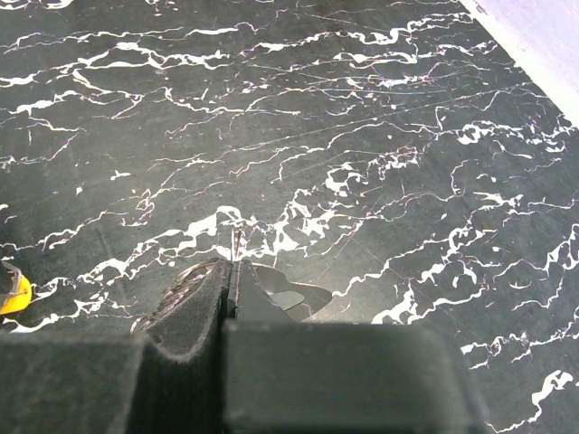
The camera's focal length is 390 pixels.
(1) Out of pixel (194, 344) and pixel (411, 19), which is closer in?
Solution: pixel (194, 344)
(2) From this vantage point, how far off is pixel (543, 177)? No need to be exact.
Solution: approx. 19 in
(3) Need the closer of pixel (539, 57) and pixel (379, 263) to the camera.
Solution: pixel (379, 263)
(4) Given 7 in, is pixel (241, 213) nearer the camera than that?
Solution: no
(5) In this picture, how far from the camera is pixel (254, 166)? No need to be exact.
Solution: approx. 14 in
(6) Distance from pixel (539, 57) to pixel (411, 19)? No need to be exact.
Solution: approx. 7 in
